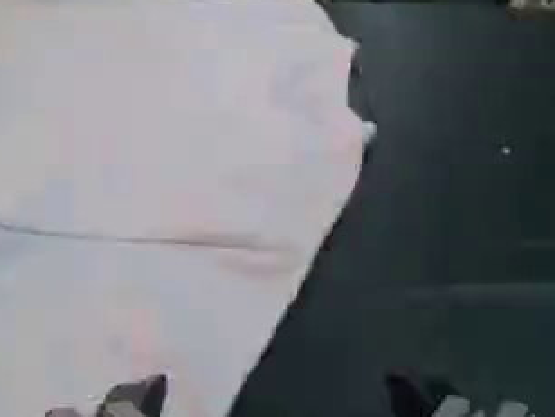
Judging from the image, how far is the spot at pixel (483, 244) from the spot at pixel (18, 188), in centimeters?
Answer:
26.9cm
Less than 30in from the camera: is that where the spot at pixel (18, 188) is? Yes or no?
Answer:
yes
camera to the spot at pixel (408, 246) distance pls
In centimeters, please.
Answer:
32.2cm
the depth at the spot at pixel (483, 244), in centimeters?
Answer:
32.6cm
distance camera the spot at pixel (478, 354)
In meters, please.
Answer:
0.262m
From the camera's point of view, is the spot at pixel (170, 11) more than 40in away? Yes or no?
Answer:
no
